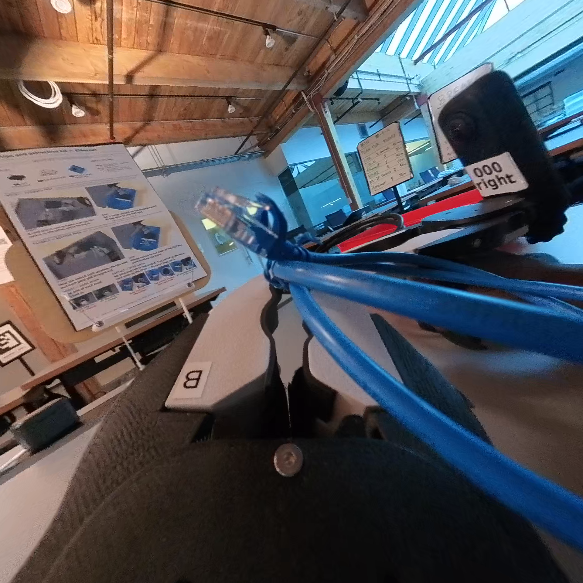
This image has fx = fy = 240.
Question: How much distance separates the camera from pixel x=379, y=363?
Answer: ~7.5 cm

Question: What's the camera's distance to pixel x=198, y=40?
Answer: ~294.2 cm

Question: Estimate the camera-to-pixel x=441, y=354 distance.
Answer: ~23.8 cm

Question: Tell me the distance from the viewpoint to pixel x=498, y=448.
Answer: ~14.4 cm

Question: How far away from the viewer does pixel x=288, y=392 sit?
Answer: ~25.4 cm

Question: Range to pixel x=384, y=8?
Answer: ~317.2 cm

